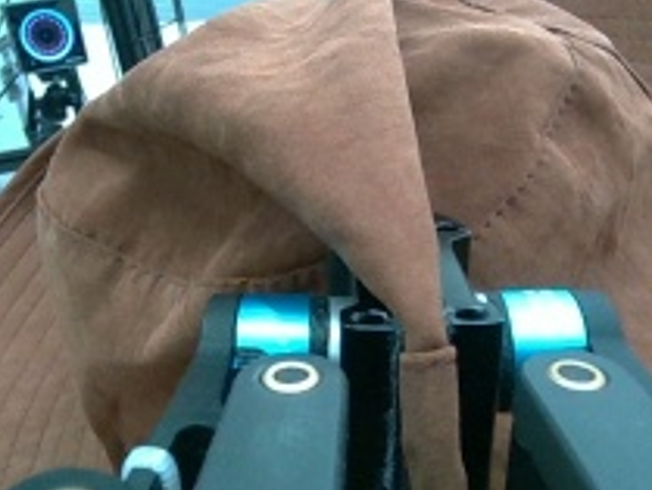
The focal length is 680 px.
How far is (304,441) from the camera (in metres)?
0.064

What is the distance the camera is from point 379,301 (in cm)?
9.3

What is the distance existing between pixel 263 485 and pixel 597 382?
1.50 inches

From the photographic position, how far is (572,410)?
0.068 m

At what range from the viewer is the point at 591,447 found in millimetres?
62

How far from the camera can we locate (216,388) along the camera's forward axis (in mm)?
79

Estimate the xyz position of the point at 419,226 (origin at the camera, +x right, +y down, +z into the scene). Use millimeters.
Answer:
(13, -3, 91)

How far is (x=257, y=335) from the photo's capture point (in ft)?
0.284

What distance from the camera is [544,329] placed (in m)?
0.087

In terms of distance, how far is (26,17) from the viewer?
3.931 feet

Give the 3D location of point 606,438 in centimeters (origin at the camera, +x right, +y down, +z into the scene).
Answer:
(2.6, 1.8, 6.4)

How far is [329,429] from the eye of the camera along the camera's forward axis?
0.065 metres

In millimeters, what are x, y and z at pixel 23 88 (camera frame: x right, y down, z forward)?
(-591, -305, 1315)
